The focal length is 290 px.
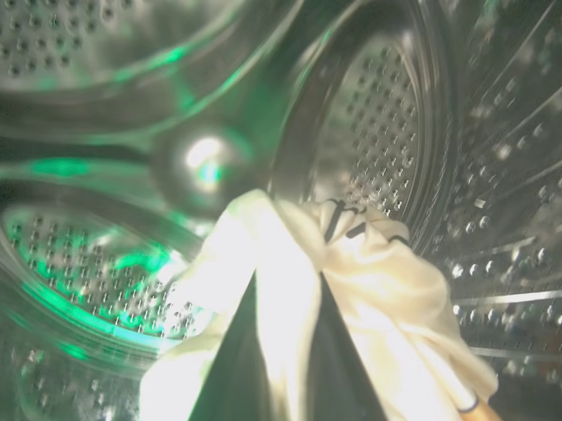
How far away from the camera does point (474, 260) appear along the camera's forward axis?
0.811 feet

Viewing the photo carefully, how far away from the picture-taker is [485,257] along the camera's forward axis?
0.778 ft

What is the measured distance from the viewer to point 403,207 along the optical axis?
0.296m

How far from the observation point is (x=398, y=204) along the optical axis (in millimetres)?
297

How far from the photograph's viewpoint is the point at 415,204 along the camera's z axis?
0.292 meters

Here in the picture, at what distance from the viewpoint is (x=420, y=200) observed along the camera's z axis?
28.9cm
